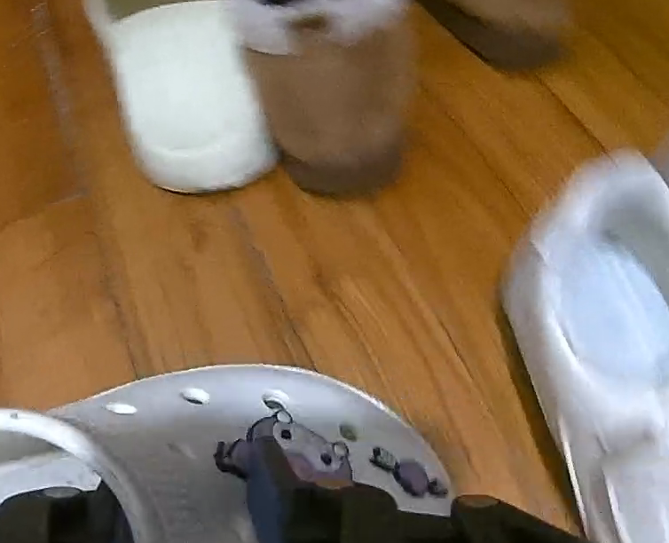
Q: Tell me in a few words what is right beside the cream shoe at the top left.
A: A brown shoe with fluffy white trim
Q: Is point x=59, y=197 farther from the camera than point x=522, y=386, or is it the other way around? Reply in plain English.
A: Point x=59, y=197, by depth.
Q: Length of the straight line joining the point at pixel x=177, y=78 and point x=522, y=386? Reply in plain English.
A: Just about 24.5 cm.
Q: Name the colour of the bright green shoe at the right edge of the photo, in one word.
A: White
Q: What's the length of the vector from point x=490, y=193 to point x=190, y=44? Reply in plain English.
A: I get 19.5 cm.
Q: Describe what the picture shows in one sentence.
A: Several white, cream and brown shoes sit on a wooden floor, with dark gripper parts over a white clog with cartoon decorations at the bottom.
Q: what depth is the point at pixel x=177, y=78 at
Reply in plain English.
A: Roughly 35.7 cm.
